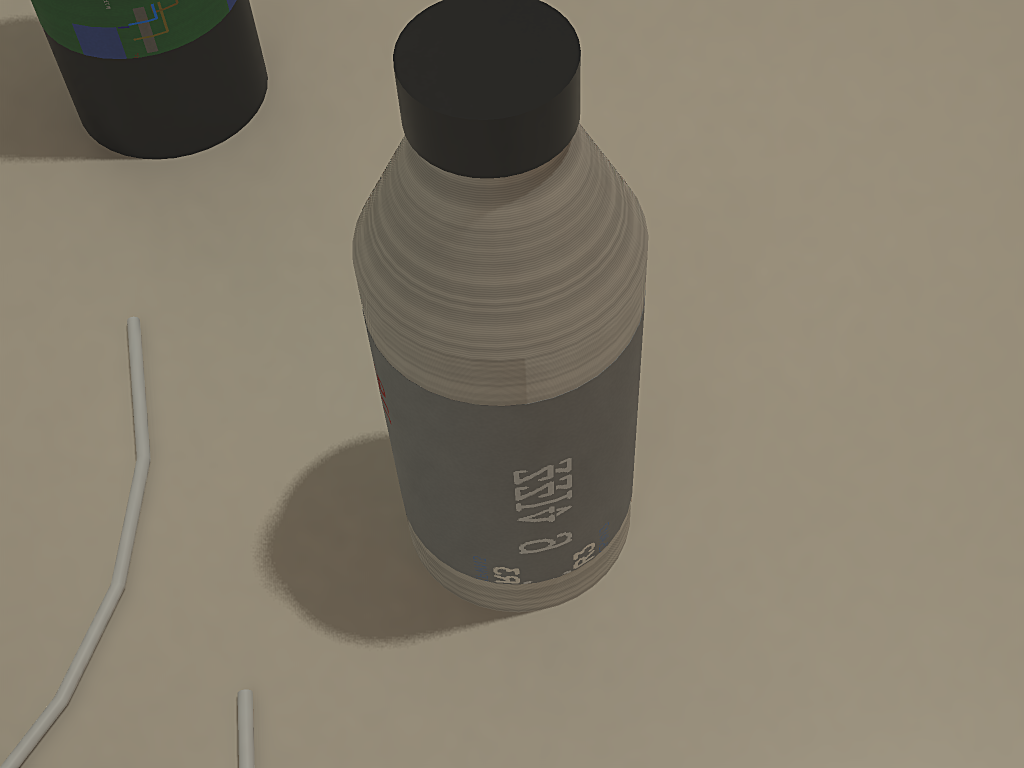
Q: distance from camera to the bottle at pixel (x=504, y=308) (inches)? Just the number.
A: 9.2
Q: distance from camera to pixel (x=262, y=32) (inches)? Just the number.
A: 17.5
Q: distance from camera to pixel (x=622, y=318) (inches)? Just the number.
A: 9.8
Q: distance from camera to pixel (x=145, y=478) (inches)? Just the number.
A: 13.6
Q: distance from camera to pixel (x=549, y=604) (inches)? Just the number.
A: 12.7
